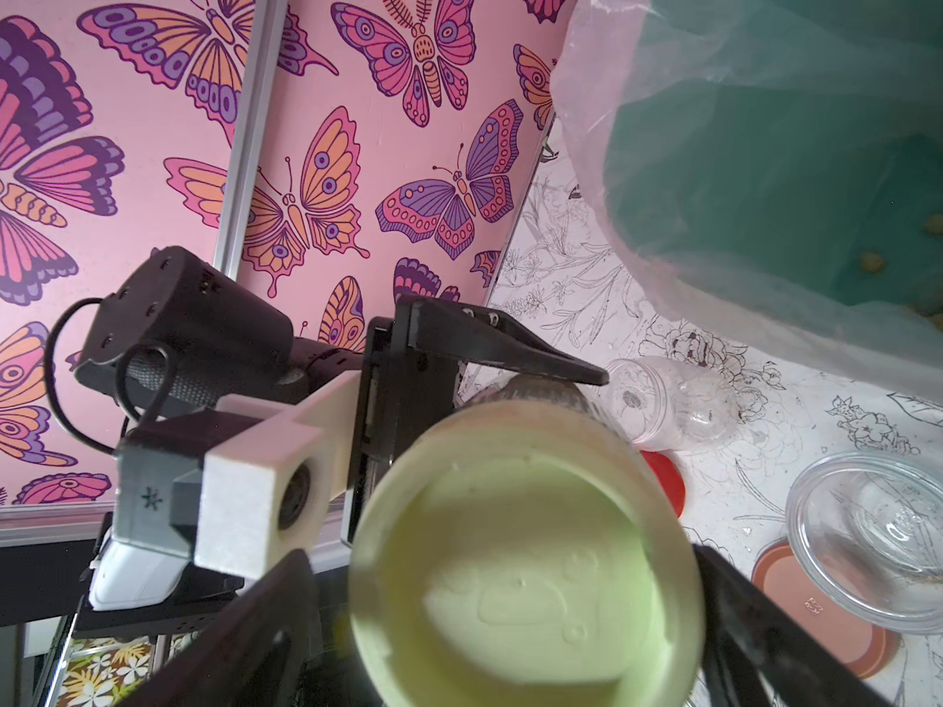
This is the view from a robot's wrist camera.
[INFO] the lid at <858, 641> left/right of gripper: right
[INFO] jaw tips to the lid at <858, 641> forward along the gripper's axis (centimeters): 9.6
